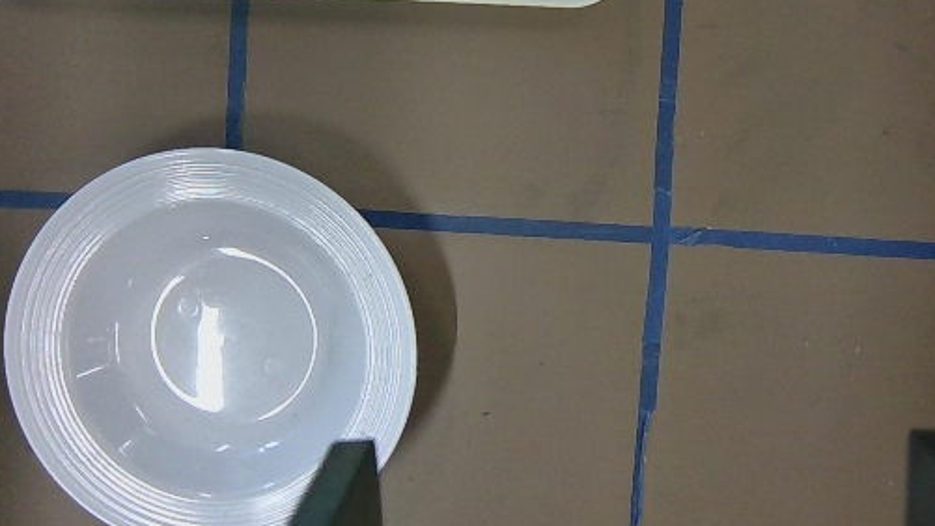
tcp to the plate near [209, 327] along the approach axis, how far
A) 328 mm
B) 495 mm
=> A
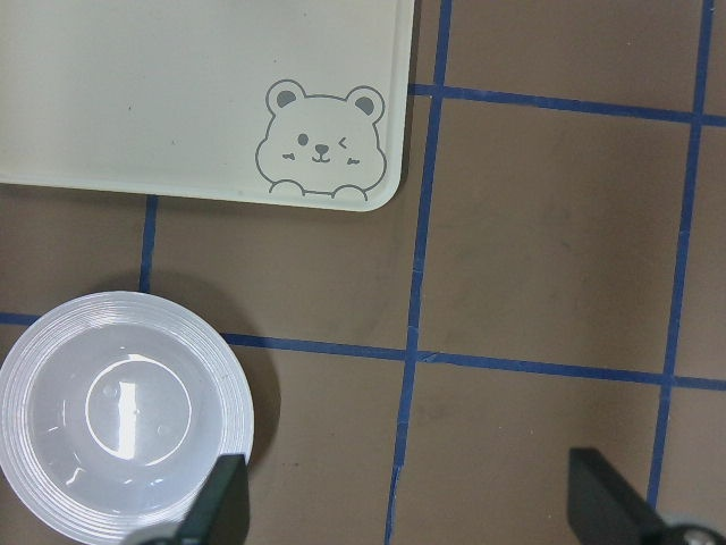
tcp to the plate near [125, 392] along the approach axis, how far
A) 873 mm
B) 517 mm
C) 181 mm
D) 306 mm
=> D
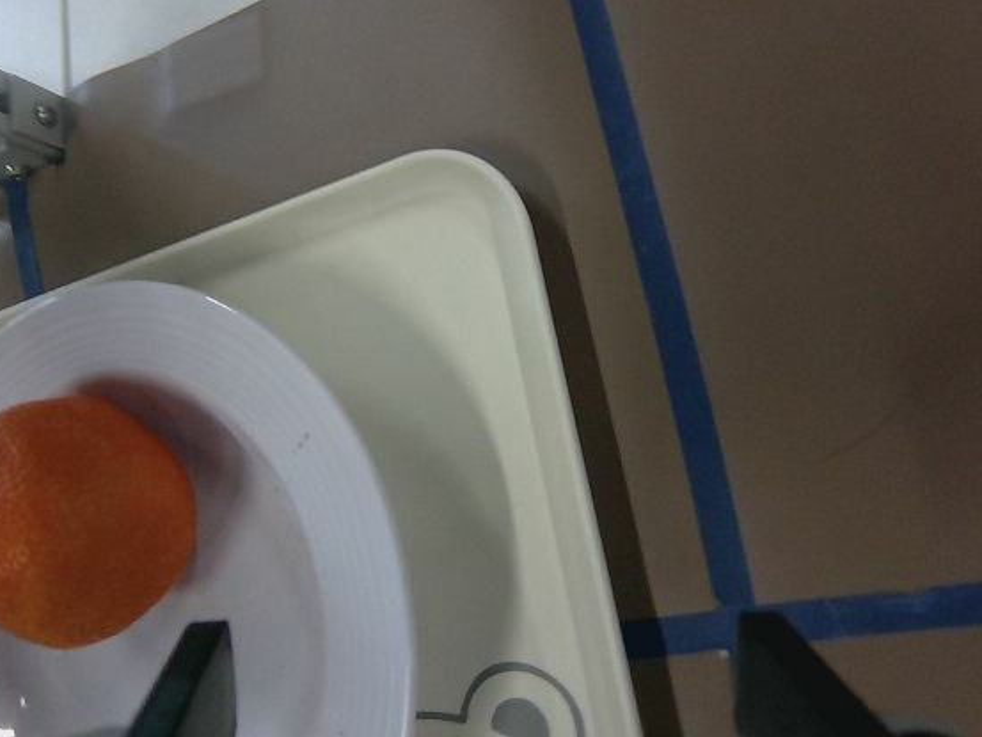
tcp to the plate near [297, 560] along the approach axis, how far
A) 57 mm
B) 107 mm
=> B
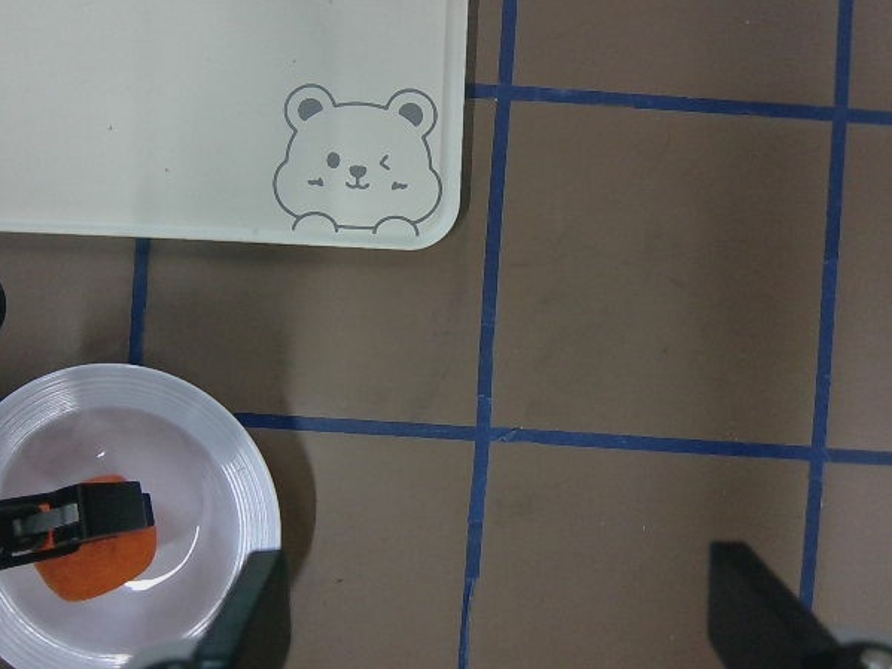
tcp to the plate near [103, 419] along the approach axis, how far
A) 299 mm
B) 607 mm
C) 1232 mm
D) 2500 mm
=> A
